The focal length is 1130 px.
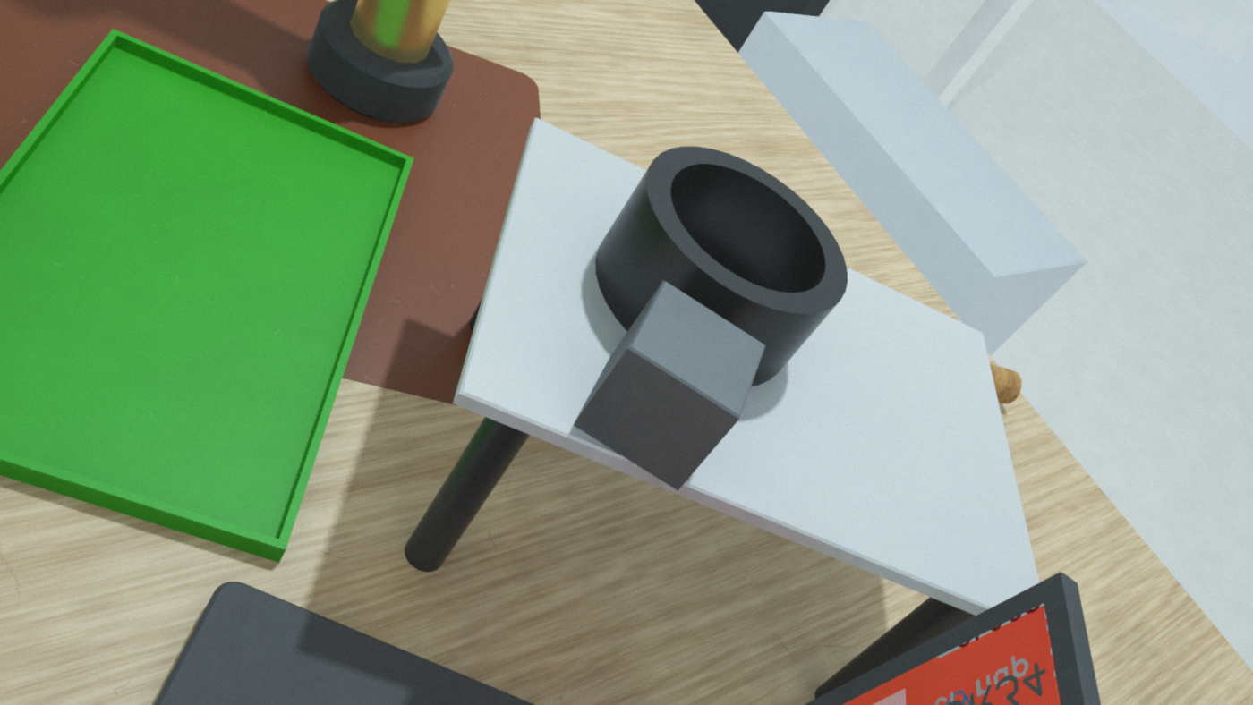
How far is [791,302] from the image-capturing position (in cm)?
45.6

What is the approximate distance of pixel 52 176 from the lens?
54.2 centimetres

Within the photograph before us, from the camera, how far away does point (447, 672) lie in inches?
18.02

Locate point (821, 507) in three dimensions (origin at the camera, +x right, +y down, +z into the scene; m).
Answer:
(0.078, 0.063, 0.457)

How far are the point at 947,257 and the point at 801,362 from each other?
1229mm

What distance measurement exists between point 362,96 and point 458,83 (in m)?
0.100

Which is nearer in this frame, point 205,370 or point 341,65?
point 205,370

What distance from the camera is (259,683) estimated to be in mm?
419

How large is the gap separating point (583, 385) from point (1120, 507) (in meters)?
2.032

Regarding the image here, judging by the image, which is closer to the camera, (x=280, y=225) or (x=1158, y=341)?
(x=280, y=225)

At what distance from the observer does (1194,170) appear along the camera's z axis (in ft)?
12.525

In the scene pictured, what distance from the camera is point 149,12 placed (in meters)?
0.660

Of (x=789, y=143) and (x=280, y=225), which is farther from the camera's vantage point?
(x=789, y=143)

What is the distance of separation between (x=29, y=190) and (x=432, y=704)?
30.7 cm

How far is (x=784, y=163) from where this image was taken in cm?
90.5

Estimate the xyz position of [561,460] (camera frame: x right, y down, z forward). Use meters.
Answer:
(-0.033, 0.055, 0.580)

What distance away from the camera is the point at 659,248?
451 mm
